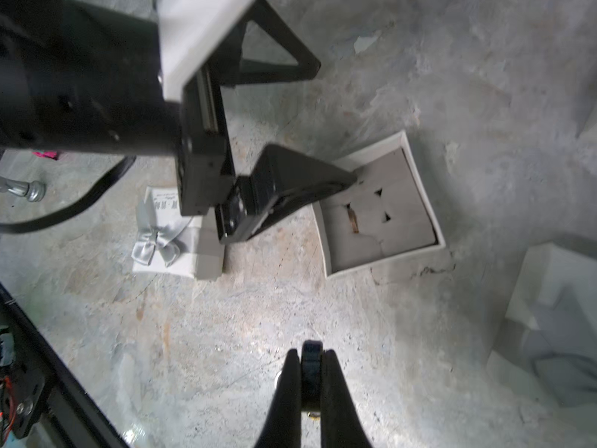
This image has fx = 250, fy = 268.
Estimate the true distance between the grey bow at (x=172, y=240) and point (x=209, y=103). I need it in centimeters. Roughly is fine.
13 cm
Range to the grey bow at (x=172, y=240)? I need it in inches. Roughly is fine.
8 in
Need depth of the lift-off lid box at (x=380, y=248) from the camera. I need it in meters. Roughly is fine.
0.16 m
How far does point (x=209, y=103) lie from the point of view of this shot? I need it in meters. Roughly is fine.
0.10 m
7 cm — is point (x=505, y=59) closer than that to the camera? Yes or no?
no
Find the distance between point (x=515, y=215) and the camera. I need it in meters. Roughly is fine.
0.15 m
